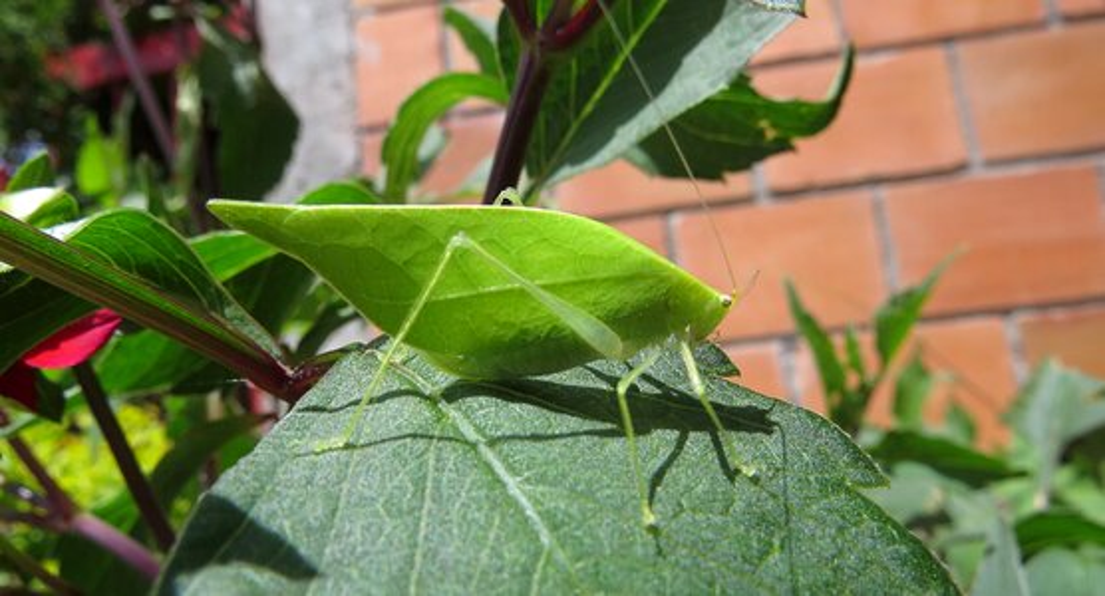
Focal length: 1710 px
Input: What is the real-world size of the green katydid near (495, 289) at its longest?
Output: About 50mm
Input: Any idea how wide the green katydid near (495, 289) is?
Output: About 17mm
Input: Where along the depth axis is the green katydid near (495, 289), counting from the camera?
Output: About 167mm
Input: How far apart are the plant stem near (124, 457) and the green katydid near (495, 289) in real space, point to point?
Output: About 42mm
